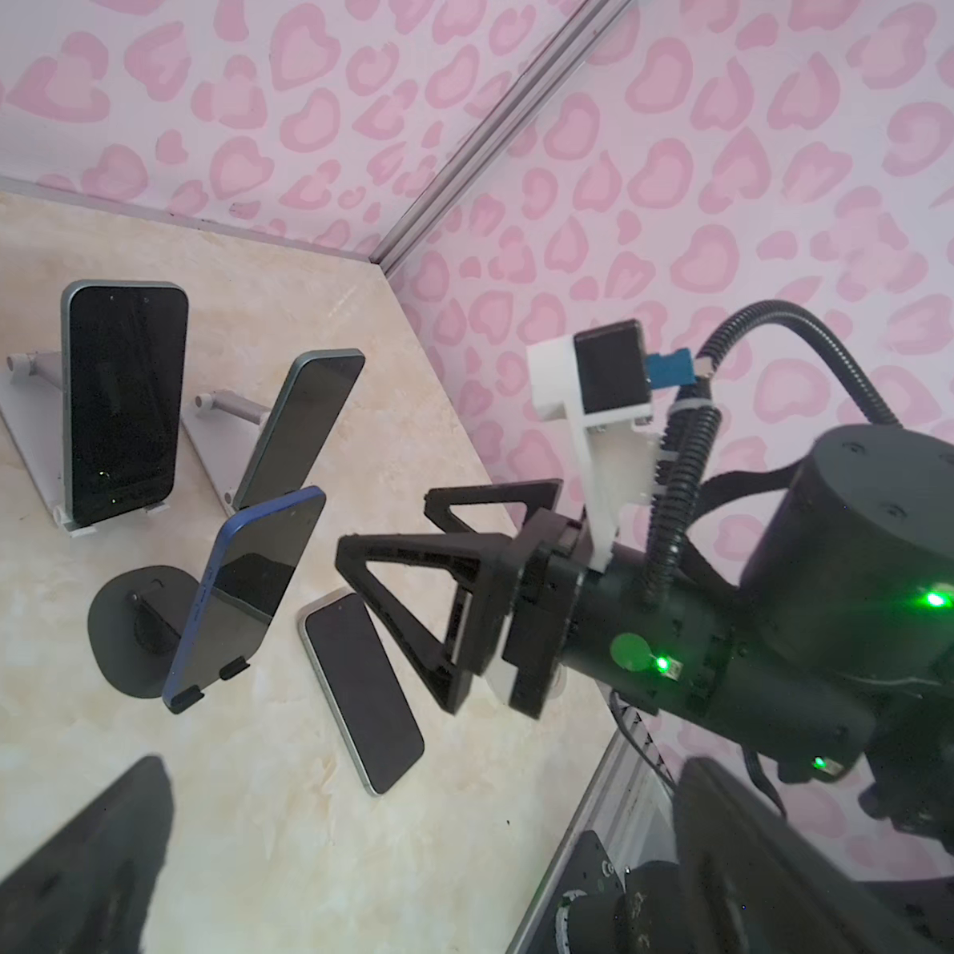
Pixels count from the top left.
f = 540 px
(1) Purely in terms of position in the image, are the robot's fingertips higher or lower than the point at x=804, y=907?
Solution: higher
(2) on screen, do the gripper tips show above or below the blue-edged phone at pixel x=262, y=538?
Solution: below
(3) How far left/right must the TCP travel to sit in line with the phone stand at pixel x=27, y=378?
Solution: 27.4 cm to the left
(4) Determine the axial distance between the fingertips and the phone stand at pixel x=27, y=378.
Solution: 30.0 cm
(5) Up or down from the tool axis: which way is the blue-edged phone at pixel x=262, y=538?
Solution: down
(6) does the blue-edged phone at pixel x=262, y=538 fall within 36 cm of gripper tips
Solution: yep
